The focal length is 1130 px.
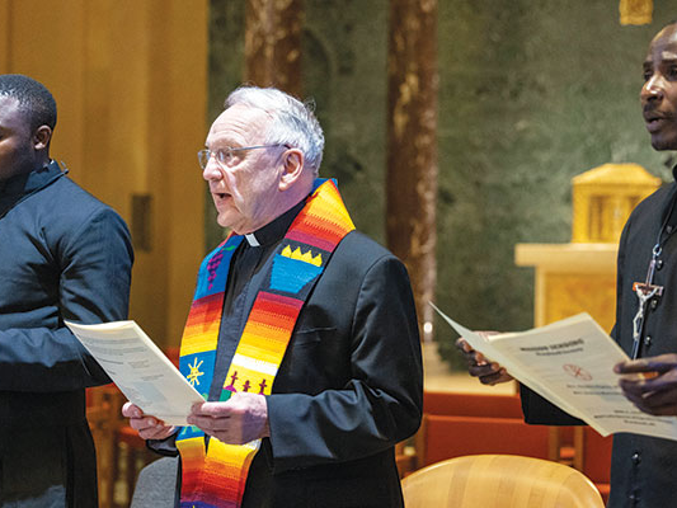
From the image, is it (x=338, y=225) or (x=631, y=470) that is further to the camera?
(x=338, y=225)

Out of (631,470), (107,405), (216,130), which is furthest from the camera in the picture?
(107,405)

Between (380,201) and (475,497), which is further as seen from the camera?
(380,201)

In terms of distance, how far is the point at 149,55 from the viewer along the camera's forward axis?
36.1 ft

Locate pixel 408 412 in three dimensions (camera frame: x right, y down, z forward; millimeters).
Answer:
(149, 338, 2408)

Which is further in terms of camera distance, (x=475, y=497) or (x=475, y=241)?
(x=475, y=241)

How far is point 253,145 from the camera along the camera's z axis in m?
2.58

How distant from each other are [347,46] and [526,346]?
11354 mm

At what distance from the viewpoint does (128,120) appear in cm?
1096

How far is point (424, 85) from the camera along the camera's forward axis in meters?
10.9

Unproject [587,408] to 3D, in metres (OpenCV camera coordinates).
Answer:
(0.43, 0.26, 1.93)

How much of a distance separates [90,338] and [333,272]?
0.59 m

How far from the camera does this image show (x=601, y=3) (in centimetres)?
1258

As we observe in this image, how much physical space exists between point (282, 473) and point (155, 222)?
8998 mm

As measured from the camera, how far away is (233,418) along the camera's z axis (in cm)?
224

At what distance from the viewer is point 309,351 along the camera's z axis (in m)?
2.50

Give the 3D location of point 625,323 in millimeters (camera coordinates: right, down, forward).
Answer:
(598, 144, 2336)

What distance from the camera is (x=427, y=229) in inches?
428

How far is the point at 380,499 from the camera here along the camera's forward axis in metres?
2.46

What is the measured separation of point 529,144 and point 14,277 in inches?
407

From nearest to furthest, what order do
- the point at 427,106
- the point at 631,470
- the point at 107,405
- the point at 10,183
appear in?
the point at 631,470 → the point at 10,183 → the point at 107,405 → the point at 427,106

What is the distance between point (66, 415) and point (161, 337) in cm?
828

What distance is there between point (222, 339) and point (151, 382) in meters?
0.44
